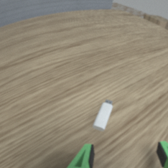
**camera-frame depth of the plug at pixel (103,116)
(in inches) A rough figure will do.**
Close to 5 in.

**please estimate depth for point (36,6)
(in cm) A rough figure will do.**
Estimated at 46 cm.

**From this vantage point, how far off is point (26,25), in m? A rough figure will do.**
Roughly 0.35 m from the viewpoint.

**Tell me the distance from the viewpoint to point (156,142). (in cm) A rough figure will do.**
11 cm.

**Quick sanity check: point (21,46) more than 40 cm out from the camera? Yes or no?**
no

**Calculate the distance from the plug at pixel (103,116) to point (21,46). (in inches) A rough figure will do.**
It's about 9 in.

